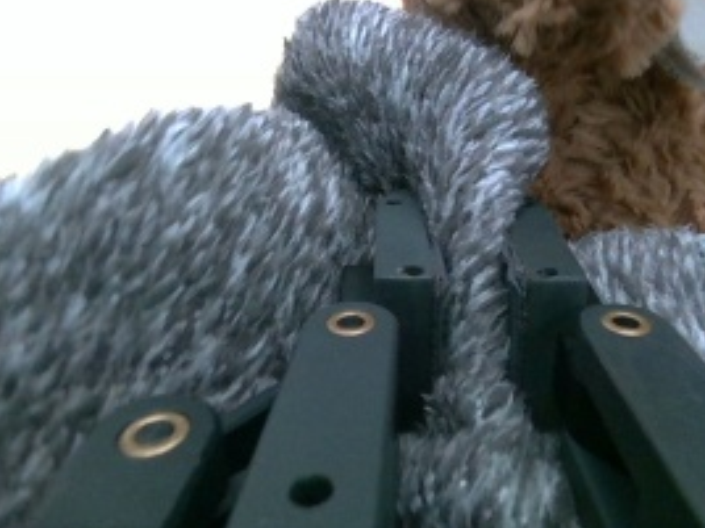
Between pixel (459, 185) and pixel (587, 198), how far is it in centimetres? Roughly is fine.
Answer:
6 cm.
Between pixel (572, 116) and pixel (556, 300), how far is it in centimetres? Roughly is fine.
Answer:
7 cm.
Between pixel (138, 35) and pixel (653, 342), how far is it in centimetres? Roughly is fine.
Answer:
33 cm.
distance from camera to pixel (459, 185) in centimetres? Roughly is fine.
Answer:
10 cm.
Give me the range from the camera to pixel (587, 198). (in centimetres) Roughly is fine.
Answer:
13 cm.
